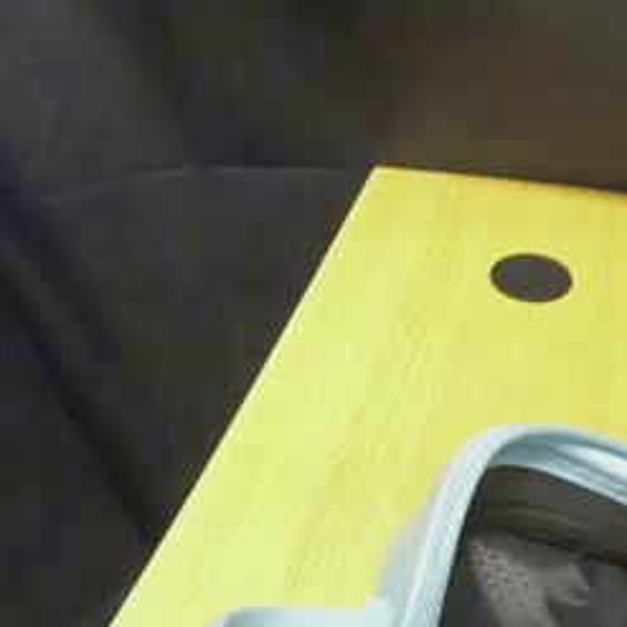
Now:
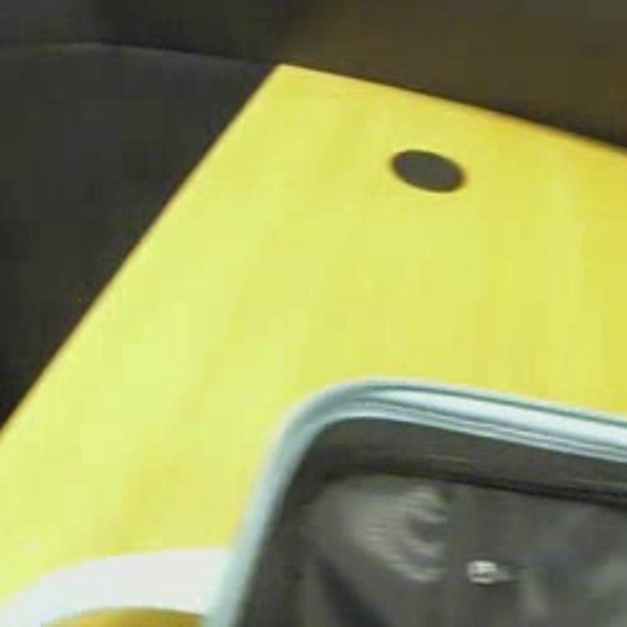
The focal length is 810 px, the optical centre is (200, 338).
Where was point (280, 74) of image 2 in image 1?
[377, 178]
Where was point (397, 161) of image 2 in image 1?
[500, 269]
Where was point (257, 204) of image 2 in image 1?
[360, 337]
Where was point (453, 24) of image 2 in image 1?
[539, 106]
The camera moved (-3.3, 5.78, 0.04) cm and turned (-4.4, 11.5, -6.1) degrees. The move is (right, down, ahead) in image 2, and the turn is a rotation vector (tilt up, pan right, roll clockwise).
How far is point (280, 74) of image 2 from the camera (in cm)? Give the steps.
Match in image 1: (377, 178)
Lens distortion: too large to triangulate
Depth ≈ 60.2 cm
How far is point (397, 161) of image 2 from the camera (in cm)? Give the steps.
Match in image 1: (500, 269)
Lens distortion: too large to triangulate
Depth ≈ 51.6 cm
